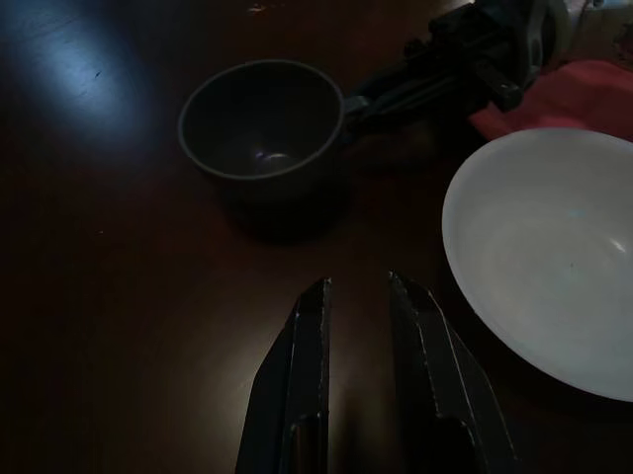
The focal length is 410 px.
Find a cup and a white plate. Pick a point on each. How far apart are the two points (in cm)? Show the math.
Cup: pixel (262, 123), depth ≈ 27.8 cm
White plate: pixel (554, 257), depth ≈ 24.5 cm
Gap in the image plane ≈ 20.3 cm
Depth gap = 27.8 - 24.5 = 3.3 cm
Total distance = √(gap in the image plane² + depth gap²) = √(20.3² + 3.3²) = 20.6 cm
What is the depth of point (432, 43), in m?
0.259
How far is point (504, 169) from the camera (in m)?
0.249
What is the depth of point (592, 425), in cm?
19.9
